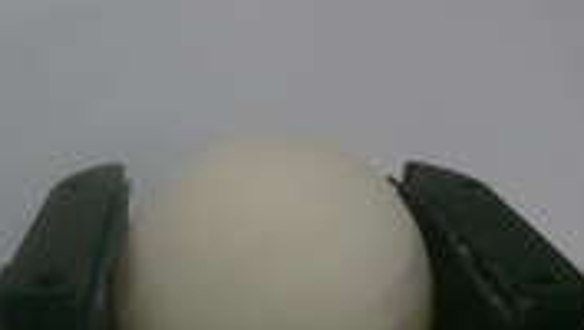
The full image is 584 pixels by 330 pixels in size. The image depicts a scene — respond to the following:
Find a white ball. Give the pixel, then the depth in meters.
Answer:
(272, 292), 0.070 meters

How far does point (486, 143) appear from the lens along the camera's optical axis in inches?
8.92

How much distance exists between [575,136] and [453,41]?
0.160 ft

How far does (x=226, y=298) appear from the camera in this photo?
7.2 cm

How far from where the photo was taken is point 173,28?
21.7 centimetres

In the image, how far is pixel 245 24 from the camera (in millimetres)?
227

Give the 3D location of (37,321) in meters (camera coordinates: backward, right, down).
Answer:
(-0.069, -0.025, 0.016)

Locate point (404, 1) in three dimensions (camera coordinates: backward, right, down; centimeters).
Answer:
(-25.4, 3.7, -5.6)

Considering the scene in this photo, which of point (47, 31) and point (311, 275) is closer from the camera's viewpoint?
point (311, 275)

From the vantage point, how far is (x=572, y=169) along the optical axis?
23.0 centimetres

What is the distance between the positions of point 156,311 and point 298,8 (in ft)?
0.567

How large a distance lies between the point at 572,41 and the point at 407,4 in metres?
0.061

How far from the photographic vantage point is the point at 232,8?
0.229 m

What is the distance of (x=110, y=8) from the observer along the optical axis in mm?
214

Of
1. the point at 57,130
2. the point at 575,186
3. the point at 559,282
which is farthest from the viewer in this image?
the point at 575,186

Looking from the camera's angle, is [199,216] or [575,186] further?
[575,186]

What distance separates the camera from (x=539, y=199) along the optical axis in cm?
21.9
